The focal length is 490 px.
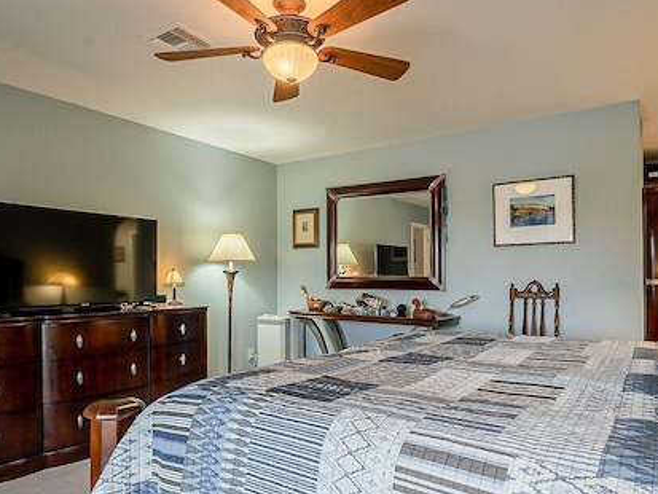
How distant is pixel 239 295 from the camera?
16.5 ft

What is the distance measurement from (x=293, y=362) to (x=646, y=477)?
4.26ft

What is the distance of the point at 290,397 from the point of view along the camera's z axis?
1366mm

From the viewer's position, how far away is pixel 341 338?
493cm

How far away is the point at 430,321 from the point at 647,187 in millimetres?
2557

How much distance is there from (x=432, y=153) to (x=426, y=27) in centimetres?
201

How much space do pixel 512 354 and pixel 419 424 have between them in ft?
4.12

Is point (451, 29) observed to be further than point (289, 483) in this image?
Yes

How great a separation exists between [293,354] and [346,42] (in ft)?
10.5

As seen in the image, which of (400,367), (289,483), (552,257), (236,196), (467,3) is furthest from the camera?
(236,196)

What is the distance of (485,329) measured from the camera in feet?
13.5

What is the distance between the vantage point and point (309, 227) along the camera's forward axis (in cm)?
530

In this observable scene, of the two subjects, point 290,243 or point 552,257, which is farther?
point 290,243

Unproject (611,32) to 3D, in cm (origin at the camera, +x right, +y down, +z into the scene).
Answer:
(148, -112, 255)

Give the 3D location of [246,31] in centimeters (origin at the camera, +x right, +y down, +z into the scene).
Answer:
(-43, -113, 265)

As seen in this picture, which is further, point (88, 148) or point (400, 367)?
point (88, 148)

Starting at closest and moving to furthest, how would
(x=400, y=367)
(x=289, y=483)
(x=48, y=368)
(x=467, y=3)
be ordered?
(x=289, y=483) → (x=400, y=367) → (x=467, y=3) → (x=48, y=368)

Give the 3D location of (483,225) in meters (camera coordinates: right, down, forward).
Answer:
(1.35, -0.18, 4.19)

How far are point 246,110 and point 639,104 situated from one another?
9.55ft

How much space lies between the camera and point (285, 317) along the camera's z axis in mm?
4996

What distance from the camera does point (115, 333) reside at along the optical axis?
3.39m

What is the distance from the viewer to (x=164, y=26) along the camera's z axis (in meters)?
2.59

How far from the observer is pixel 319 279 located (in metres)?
5.22
